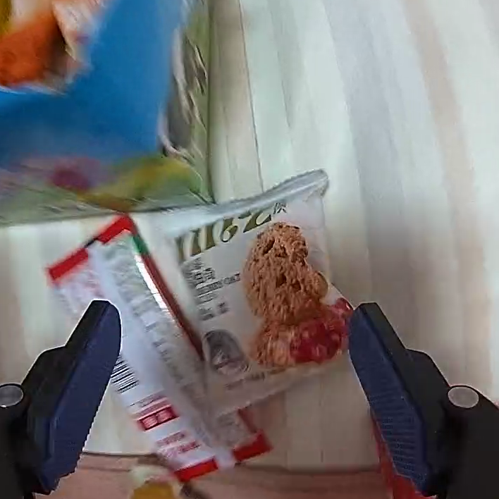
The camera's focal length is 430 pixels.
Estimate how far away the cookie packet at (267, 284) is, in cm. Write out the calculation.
Physical span ≈ 8.6 cm
Opposite edges: (244, 199), (294, 382)
Span in the image = √((294 - 244)² + (382 - 199)²) = 190 px
Depth = focal length · physical span / span in the image = 430 · 8.6 / 190 = 19.5 cm
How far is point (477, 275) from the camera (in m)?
0.175
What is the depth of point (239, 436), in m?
0.184
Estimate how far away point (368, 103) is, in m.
0.193
